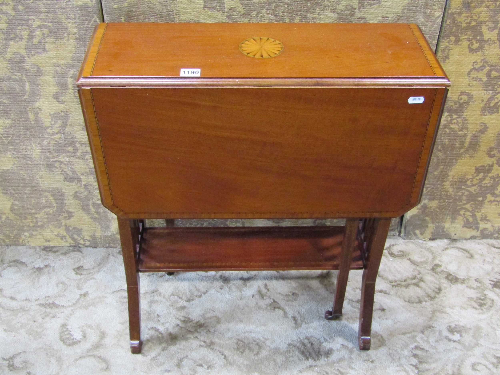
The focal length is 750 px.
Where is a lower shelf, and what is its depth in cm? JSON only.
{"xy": [242, 249], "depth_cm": 156.8}
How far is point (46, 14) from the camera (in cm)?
149.9
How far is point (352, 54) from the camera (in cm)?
130.5
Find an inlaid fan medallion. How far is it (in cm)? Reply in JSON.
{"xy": [261, 47], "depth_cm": 132.1}
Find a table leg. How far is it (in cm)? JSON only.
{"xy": [371, 279], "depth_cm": 153.7}
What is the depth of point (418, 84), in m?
1.24
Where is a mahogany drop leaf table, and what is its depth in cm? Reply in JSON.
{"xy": [259, 143], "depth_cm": 129.2}
